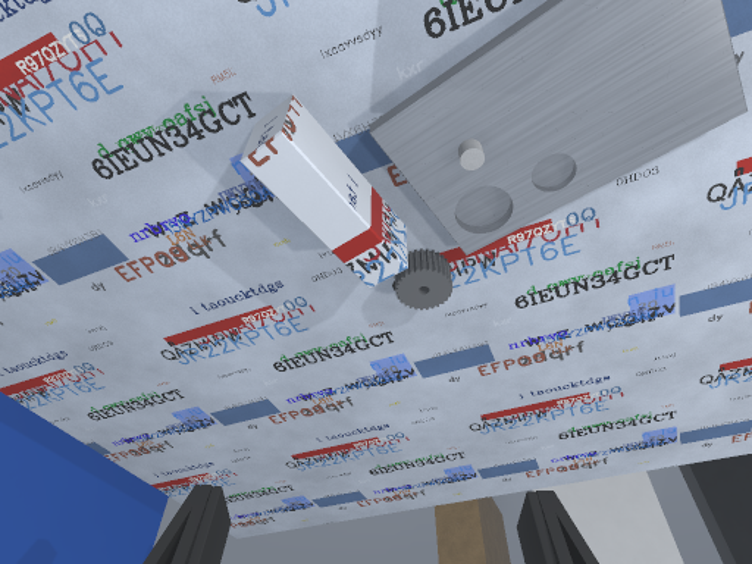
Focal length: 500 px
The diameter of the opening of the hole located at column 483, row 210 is 3 cm.
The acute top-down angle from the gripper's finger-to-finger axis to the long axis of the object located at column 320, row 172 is 53 deg.
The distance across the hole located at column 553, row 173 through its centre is 2 cm.
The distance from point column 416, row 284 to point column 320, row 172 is 9 cm.
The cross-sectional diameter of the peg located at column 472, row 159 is 1 cm.
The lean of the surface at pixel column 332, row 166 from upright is 0 deg.
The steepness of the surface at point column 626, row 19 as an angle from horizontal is 0 deg.
